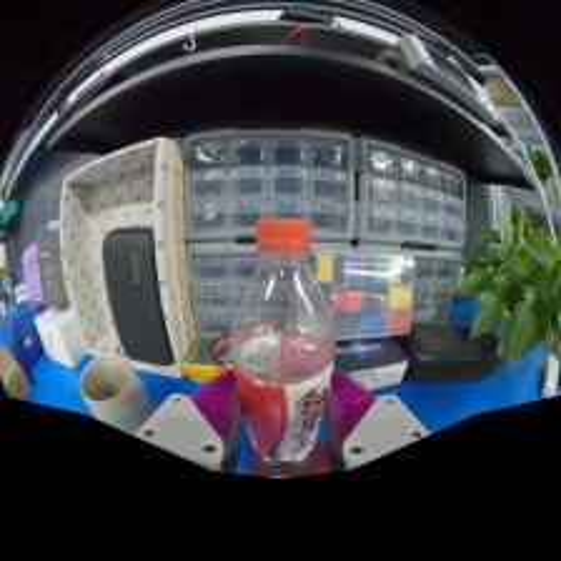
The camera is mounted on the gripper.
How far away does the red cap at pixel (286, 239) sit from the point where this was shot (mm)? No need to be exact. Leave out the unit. 91
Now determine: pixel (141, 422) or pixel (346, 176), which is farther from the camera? pixel (346, 176)
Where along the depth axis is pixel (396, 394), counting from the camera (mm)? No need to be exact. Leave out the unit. 249
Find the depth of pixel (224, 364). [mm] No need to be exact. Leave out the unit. 282
